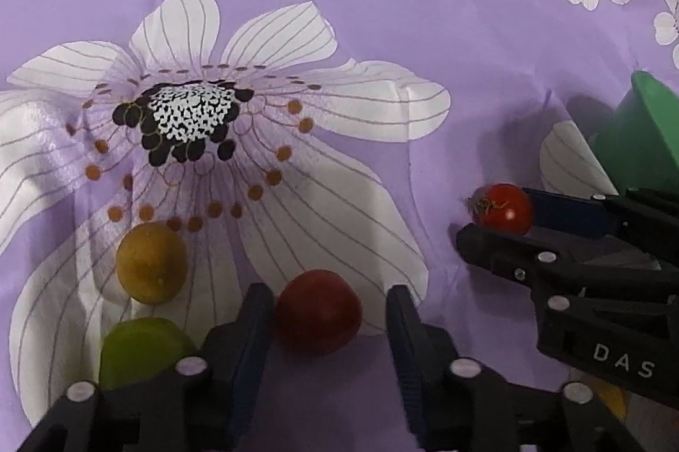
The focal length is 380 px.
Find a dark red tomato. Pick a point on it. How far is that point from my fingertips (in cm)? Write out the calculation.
Where the fingertips would meet: pixel (335, 299), depth ≈ 13.1 cm
Dark red tomato: pixel (319, 313), depth ≈ 11.5 cm
Forward = object depth - fingertip depth = 11.5 - 13.1 = -1.6 cm
Right of the fingertips ≈ -0.5 cm
Down from the fingertips ≈ 0.1 cm
Total distance = √(forward² + right² + down²) = √((-1.6)² + (-0.5)² + 0.1²) = 1.7 cm
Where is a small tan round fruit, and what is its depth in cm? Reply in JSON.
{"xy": [150, 263], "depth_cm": 10.8}
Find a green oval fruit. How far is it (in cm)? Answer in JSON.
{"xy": [143, 347], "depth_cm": 8.8}
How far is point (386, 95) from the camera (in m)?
0.163
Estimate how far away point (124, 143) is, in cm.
12.0
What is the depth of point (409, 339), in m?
0.091
